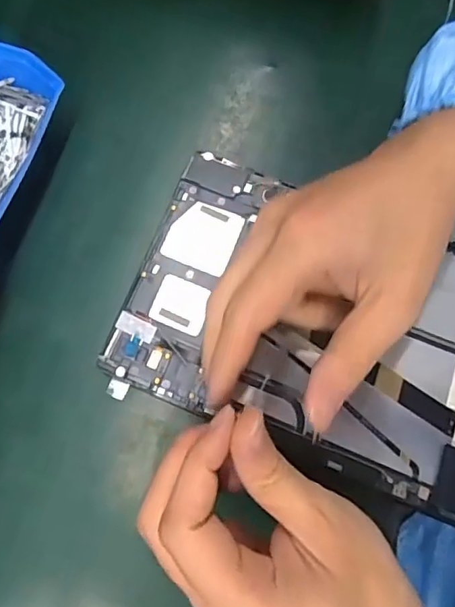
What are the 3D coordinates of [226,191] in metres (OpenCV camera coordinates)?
(-0.001, -0.073, 0.325)

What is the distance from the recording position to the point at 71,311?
0.344m

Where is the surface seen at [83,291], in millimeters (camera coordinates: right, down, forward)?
(-96, -10, 346)

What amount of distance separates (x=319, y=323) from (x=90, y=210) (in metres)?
0.183

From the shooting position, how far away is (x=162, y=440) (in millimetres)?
327

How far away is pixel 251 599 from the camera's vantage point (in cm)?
20.8

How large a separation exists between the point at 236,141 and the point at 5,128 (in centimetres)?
15.8

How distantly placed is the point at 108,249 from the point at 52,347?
7.2cm

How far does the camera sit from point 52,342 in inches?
13.41

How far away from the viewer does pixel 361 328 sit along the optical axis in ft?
0.748

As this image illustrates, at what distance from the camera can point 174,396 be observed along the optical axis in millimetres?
308

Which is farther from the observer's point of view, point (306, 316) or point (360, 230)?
point (306, 316)

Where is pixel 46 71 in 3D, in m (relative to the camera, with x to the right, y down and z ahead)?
(-0.117, -0.149, 0.307)

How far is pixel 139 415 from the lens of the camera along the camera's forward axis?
0.331m

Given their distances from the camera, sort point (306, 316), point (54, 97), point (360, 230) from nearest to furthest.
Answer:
1. point (360, 230)
2. point (306, 316)
3. point (54, 97)

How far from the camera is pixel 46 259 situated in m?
0.353

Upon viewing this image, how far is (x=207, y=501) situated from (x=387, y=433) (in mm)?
138

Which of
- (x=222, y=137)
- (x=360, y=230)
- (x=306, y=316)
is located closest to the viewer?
(x=360, y=230)

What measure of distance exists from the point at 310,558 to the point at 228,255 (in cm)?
16.4

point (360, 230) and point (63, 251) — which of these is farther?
point (63, 251)

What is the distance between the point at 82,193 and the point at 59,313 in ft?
0.287

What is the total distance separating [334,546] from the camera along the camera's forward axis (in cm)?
23.1
